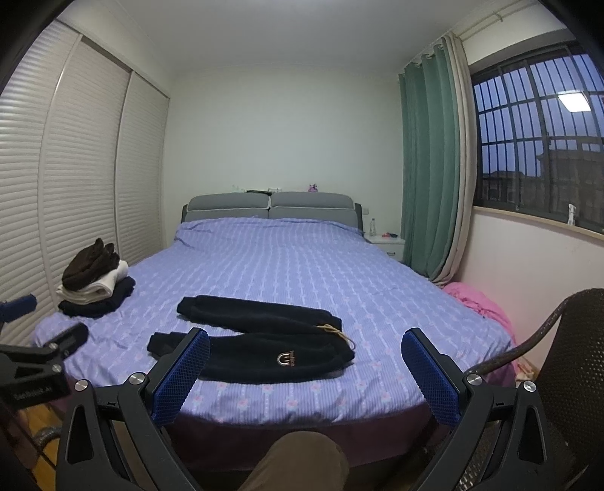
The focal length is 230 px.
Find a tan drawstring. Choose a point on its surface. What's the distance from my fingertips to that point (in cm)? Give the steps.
Where the fingertips would meet: pixel (306, 324), depth ≈ 12.9 cm
Tan drawstring: pixel (325, 328), depth ≈ 59.5 cm
Forward = object depth - fingertip depth = 59.5 - 12.9 = 46.6 cm
Right of the fingertips ≈ 5.6 cm
Down from the fingertips ≈ 14.3 cm
Straight-line distance = √(forward² + right² + down²) = √(46.6² + 5.6² + 14.3²) = 49.1 cm
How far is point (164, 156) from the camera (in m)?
2.244
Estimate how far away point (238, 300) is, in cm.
70.4
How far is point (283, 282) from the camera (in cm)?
94.2
